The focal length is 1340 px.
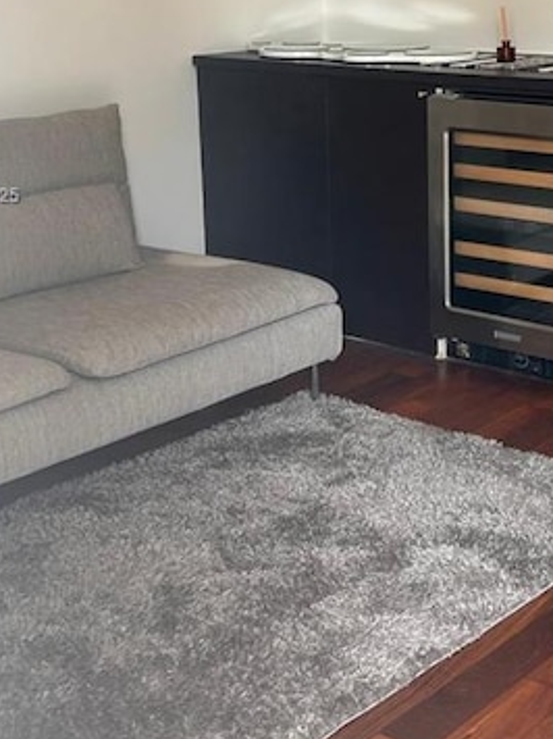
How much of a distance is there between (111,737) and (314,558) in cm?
70

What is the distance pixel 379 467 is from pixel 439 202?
99 centimetres

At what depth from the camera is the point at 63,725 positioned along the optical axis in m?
2.38

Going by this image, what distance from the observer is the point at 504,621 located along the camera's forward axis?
2.63 meters

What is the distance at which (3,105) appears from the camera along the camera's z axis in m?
3.96

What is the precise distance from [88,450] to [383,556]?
29.7 inches

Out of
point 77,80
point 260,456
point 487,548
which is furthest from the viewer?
point 77,80

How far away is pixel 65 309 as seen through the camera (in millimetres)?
3435

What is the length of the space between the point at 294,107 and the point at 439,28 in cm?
67

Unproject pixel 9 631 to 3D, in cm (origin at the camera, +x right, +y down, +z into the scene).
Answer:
(-50, 49, 269)

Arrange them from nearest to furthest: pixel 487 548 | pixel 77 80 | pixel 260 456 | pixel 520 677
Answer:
pixel 520 677 → pixel 487 548 → pixel 260 456 → pixel 77 80

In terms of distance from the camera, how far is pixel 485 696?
7.86 ft

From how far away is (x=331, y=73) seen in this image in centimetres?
414

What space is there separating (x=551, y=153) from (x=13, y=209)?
1.48 m

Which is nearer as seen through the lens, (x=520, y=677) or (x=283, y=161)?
(x=520, y=677)

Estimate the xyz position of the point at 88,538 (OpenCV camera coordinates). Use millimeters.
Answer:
(-410, 364, 3089)

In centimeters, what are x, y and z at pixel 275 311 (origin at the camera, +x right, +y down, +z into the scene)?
(0, -16, 356)

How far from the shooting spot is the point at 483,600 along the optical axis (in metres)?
2.70

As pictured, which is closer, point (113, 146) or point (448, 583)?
point (448, 583)

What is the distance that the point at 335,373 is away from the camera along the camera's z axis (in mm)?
4148

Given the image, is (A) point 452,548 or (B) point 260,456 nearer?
(A) point 452,548

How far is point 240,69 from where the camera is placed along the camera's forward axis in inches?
172

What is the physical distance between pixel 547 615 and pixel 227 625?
24.3 inches
